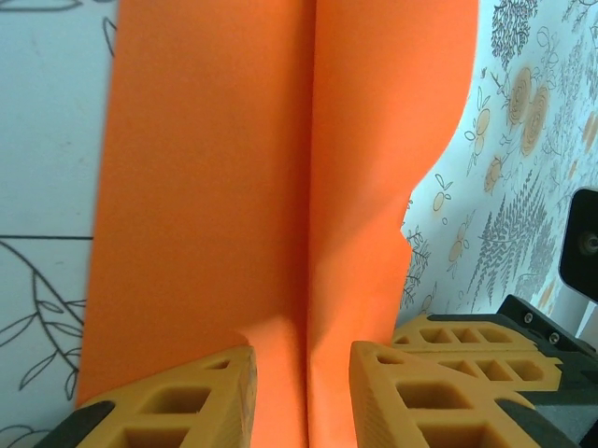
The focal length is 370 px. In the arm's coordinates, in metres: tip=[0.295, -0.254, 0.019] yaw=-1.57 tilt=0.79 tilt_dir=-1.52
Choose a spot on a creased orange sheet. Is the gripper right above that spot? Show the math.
Creased orange sheet: pixel (220, 189)
Where the gripper would land: (279, 344)
Error right in the image ≈ -0.013 m
Error up in the image ≈ 0.047 m
Image right, in the arm's axes = (cos(yaw), sin(yaw)) = (cos(-1.57), sin(-1.57)) = (0.001, -1.000)
Image up, in the arm's axes = (-sin(yaw), cos(yaw)) = (1.000, 0.001)
Move = error right · image right + error up · image up = -0.013 · (0.001, -1.000) + 0.047 · (1.000, 0.001) = (0.047, 0.013) m
Goal = tip + move = (0.295, -0.254) + (0.047, 0.013) = (0.342, -0.241) m
Distance to move = √(0.047² + 0.013²) = 0.049 m
Lined up (within 0.02 m)? 0.049 ≥ 0.02, so no
